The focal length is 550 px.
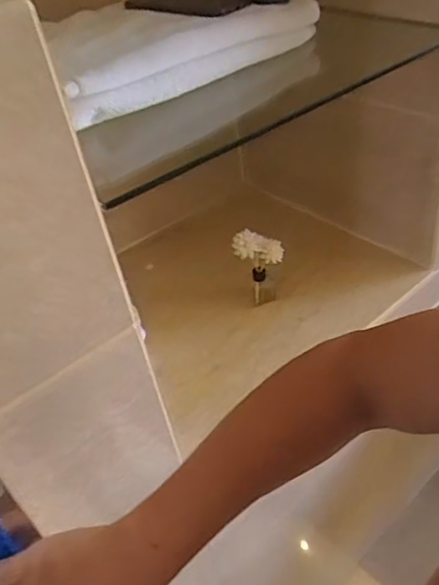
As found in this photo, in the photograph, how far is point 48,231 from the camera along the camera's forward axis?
1.524 ft

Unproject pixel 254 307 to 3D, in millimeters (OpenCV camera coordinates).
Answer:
(62, 26, 981)

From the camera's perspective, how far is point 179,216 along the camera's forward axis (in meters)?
1.165

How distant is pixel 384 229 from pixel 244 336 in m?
0.520

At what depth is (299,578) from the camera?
4.637ft

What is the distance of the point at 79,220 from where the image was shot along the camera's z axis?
479 millimetres

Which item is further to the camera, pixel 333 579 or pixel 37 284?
pixel 333 579

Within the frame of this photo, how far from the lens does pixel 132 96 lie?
24.91 inches

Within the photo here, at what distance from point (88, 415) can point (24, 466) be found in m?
0.075

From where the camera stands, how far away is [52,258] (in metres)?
0.474

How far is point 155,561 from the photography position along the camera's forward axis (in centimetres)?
42.3

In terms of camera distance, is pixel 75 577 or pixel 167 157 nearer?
pixel 75 577

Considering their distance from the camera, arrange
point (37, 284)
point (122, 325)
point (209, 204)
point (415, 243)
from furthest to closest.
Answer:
point (415, 243) > point (209, 204) > point (122, 325) > point (37, 284)

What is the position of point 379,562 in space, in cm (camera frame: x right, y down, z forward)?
(43.5, 73.4, 145.5)

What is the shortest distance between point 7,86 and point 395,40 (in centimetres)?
60.3

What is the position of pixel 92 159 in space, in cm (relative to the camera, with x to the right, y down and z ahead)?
(-14.1, -14.8, 63.9)

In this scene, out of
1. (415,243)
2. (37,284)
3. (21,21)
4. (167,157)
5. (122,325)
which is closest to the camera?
(21,21)

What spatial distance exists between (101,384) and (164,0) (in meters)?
0.543

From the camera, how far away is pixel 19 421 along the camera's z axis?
527mm

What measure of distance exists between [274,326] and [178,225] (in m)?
0.347

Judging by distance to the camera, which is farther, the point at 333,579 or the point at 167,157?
the point at 333,579

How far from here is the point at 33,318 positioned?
1.593 ft

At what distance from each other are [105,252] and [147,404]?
0.208 meters
